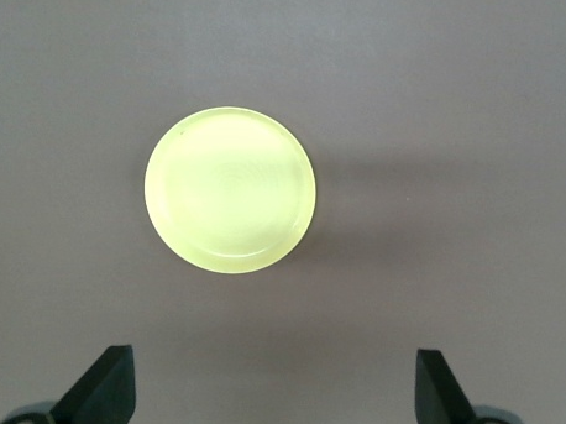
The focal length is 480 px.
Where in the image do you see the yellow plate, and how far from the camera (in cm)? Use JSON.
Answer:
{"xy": [230, 190], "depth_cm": 53.8}

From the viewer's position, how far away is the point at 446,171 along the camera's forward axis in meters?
0.523

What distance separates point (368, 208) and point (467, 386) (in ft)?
0.852

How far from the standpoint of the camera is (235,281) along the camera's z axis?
1.862 ft

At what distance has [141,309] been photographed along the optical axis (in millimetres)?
581

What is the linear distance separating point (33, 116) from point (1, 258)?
0.172m

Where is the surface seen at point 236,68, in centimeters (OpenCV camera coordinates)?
(-4.9, -15.3, 50.6)

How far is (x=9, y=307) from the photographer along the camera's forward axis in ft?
1.926

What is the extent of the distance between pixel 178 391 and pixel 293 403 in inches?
5.59

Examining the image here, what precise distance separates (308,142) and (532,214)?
10.59 inches

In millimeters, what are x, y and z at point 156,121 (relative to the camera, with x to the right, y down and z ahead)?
(-137, -99, 525)

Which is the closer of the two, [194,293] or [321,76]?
[321,76]

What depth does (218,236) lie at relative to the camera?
55.2 cm

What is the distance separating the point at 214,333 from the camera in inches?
23.03

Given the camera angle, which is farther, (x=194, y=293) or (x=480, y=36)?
(x=194, y=293)

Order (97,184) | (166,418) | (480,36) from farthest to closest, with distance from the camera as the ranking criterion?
1. (166,418)
2. (97,184)
3. (480,36)

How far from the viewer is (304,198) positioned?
0.531 meters

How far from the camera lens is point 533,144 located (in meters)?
0.511
